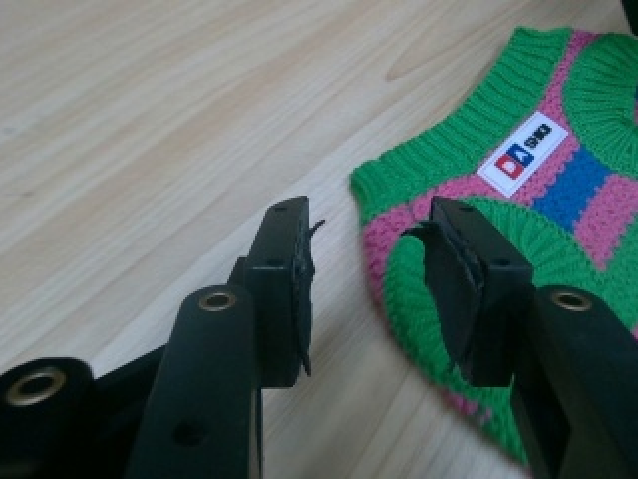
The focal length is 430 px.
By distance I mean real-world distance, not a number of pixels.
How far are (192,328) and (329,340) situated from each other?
64 mm

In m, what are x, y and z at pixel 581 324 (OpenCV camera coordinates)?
(0.041, 0.013, 0.065)

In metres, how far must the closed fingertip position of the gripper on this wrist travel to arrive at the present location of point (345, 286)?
0.026

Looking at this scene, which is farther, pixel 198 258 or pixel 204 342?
pixel 198 258

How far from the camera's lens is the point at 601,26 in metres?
0.191

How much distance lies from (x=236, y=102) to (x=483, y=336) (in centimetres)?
13.0

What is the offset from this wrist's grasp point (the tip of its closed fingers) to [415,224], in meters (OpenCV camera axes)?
(0.015, -0.007, 0.024)

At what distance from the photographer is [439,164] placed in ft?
0.484

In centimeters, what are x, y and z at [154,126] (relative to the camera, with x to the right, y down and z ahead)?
(-6.0, -4.1, 16.2)

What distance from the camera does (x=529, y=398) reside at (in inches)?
2.83

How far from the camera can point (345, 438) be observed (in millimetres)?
114

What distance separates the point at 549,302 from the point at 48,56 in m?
0.200

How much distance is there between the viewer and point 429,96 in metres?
0.170

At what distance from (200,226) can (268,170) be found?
0.100 ft

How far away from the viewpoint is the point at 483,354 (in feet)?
0.258

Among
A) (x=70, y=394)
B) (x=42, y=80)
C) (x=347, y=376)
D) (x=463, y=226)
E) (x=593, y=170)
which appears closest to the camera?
(x=70, y=394)

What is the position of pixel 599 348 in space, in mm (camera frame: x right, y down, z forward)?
(41, 16, 61)

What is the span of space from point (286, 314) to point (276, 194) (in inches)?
3.00

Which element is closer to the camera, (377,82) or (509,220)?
(509,220)

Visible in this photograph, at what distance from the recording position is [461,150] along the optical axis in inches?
5.91

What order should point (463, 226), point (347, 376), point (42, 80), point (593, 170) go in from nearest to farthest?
1. point (463, 226)
2. point (347, 376)
3. point (593, 170)
4. point (42, 80)

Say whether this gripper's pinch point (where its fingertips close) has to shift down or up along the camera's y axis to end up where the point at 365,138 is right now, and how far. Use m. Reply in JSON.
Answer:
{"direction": "up", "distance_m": 0.039}

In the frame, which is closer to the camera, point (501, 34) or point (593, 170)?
point (593, 170)

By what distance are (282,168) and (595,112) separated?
0.118m

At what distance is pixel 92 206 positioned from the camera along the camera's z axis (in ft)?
0.481

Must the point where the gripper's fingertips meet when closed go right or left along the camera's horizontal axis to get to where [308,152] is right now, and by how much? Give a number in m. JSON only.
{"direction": "left", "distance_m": 0.019}

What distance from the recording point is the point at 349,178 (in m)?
0.152
